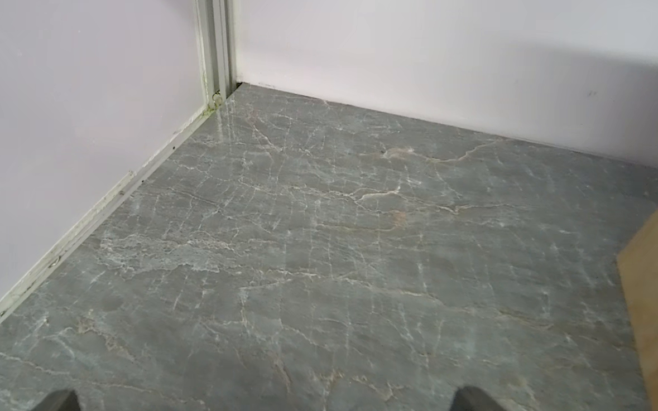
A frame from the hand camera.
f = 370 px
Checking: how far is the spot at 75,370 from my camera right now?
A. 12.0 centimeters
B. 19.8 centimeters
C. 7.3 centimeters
B
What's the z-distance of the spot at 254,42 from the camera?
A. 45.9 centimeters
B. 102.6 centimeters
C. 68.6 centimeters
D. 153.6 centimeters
A
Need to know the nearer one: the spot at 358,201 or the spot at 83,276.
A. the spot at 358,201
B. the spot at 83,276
B
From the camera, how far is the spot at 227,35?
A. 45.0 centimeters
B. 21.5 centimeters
A
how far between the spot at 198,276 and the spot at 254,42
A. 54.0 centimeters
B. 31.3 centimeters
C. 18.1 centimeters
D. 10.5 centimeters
B
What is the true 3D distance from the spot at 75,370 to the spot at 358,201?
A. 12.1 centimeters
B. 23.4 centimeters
B
